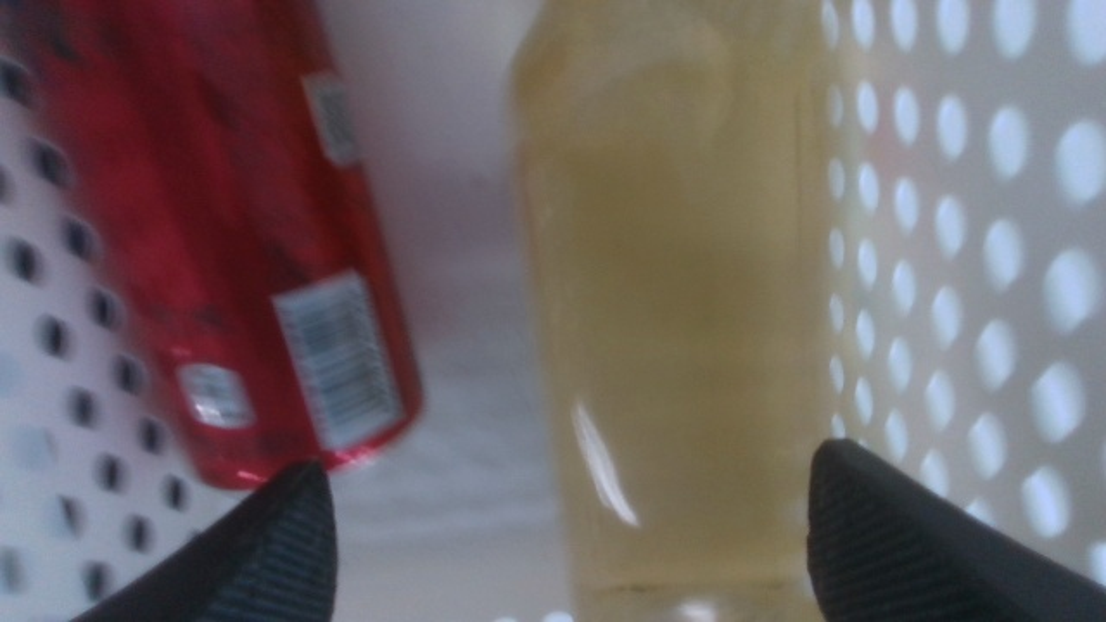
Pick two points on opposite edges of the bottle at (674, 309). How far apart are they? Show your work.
Real size ≈ 8.0 cm
Edge pixels: (538, 312), (823, 307)
Size in the image = √((823 - 538)² + (312 - 307)²) = 285 px
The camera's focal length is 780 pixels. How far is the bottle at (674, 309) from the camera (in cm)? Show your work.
Depth = focal length × real size / size in the image = 780 × 8.0 / 285 = 21.9 cm
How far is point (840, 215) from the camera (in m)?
0.21
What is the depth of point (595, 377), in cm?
22.8
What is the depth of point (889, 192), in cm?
21.0
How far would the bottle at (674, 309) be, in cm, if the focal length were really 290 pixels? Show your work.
Depth = focal length × real size / size in the image = 290 × 8.0 / 285 = 8.1 cm
